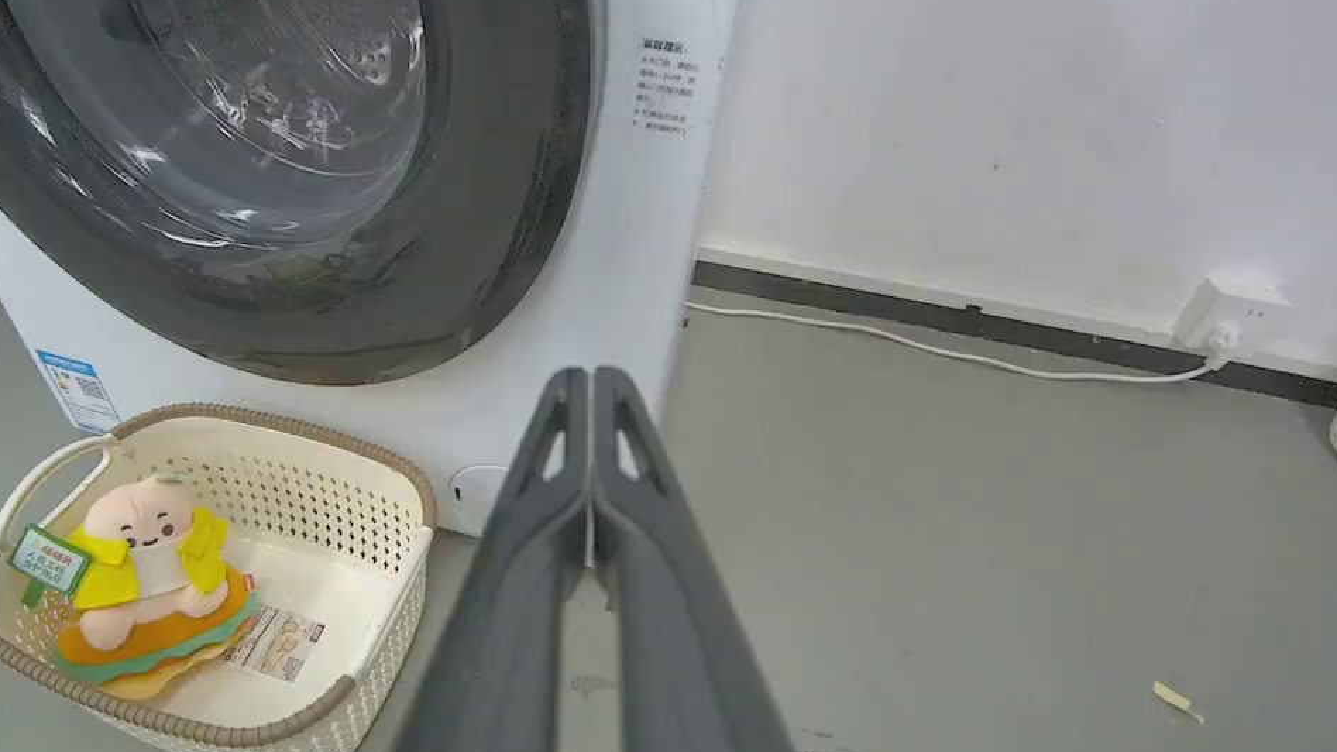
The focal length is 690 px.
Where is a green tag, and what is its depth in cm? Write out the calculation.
Position in the image: (47, 556)
Opposite edges: (13, 555), (73, 588)
Apparent size = √((73 − 13)² + (588 − 555)²) = 68 px
Real size ≈ 4.9 cm
Depth = focal length × real size ÷ apparent size = 690 × 4.9 ÷ 68 = 49.7 cm
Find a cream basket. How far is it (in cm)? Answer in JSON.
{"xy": [323, 500], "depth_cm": 62.0}
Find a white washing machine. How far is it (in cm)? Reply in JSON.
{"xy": [303, 76], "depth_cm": 45.4}
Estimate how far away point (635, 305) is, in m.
0.439
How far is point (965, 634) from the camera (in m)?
0.635
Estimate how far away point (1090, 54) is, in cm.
72.8
